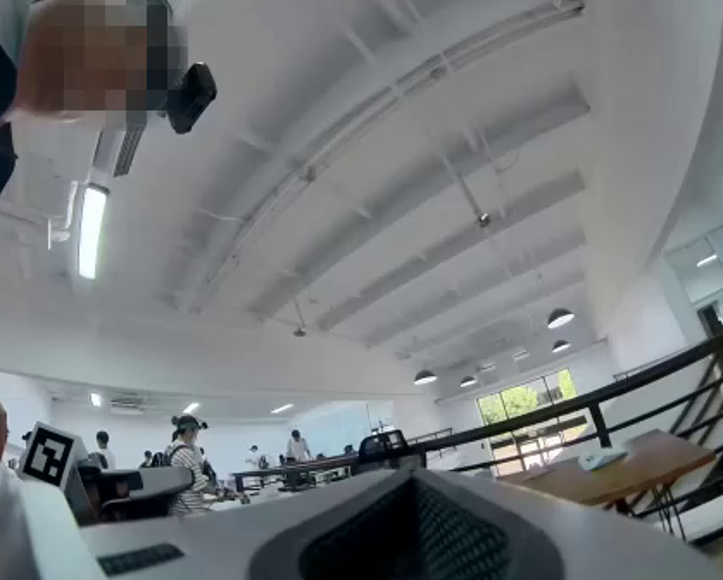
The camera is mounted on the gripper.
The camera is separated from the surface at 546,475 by 76 centimeters.
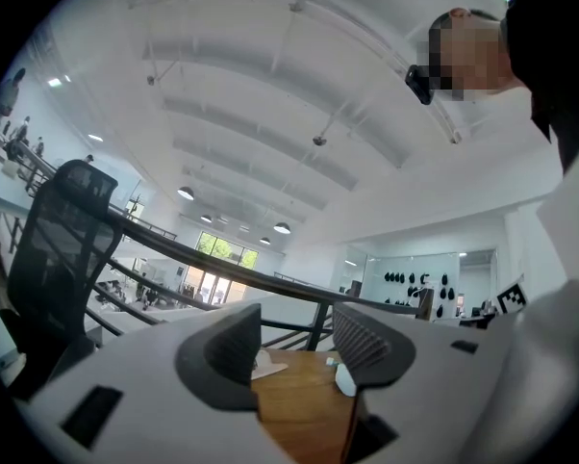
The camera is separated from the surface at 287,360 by 44 centimeters.
